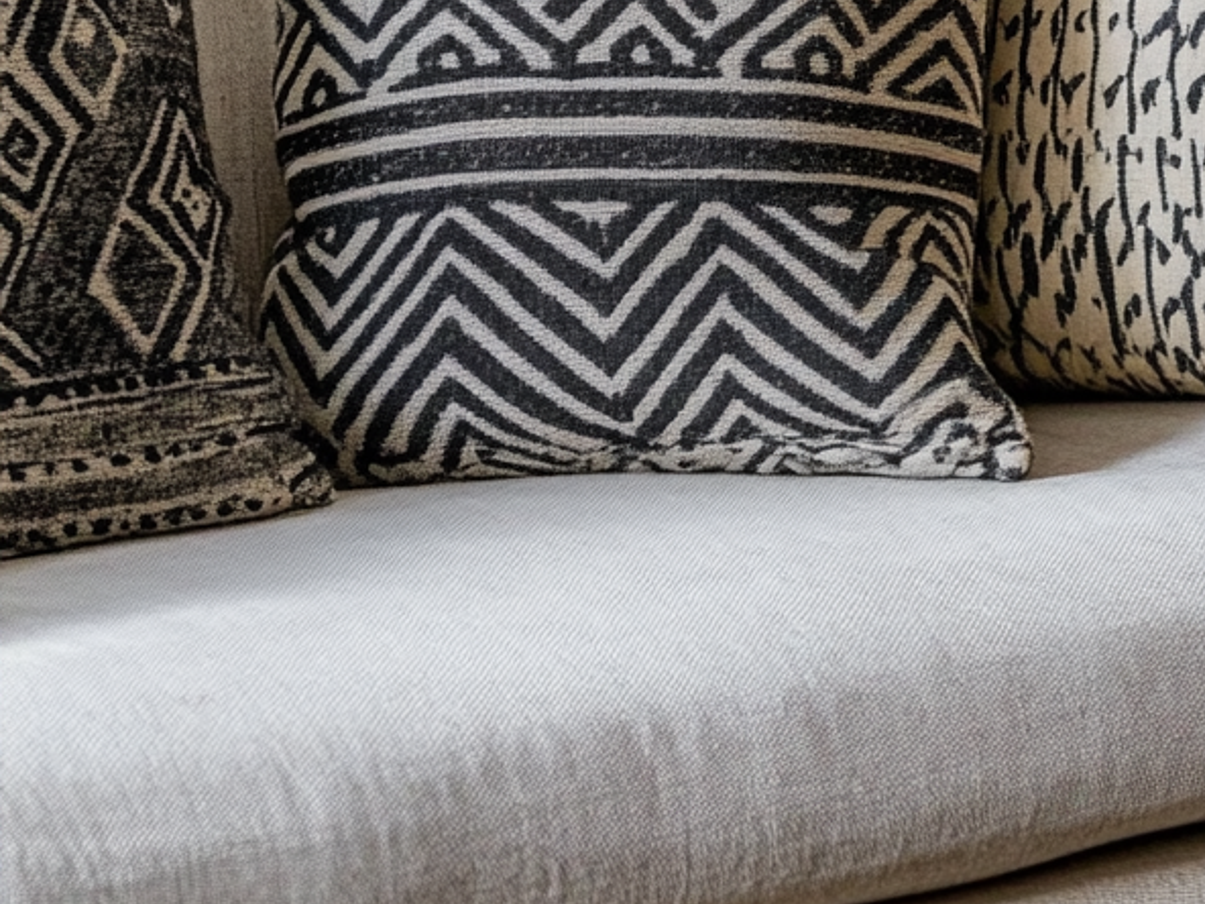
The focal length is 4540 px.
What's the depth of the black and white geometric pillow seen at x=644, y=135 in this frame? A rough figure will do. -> It's about 2.8 m away.
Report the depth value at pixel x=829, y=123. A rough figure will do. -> The camera is 2.9 m from pixel x=829, y=123.
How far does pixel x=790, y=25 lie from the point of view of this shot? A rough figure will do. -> 2.9 m from the camera.
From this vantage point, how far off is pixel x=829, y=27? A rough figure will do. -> I'd estimate 2.9 m.
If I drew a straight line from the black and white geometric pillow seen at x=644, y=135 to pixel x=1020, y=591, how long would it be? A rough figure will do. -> ~0.4 m
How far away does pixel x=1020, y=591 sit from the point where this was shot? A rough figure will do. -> Somewhere near 2.6 m.
